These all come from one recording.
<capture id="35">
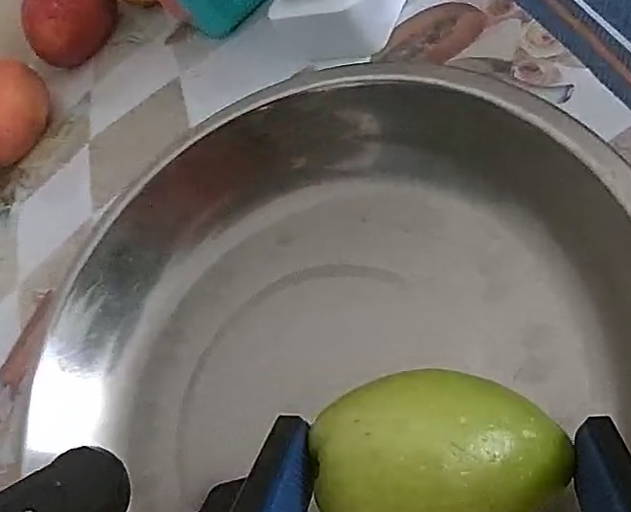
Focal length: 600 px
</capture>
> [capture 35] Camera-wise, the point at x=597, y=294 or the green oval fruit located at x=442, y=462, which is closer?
the green oval fruit located at x=442, y=462
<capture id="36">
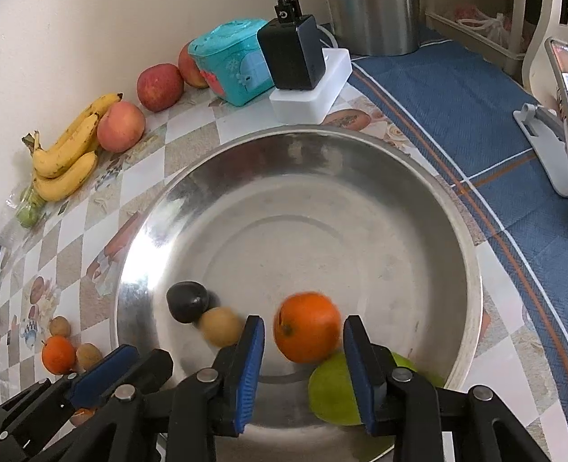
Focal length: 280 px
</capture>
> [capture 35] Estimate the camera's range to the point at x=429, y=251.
approximately 191 mm
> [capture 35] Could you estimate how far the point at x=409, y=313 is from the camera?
approximately 186 mm
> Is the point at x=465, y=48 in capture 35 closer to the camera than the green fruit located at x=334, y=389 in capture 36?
nope
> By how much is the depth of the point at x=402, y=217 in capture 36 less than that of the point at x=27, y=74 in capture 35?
193 mm
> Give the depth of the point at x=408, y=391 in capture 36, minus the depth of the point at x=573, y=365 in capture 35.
-88 mm
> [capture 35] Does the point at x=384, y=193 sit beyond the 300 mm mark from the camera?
nope
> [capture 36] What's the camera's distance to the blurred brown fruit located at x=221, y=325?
approximately 155 mm
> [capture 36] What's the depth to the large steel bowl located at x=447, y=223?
approximately 132 mm
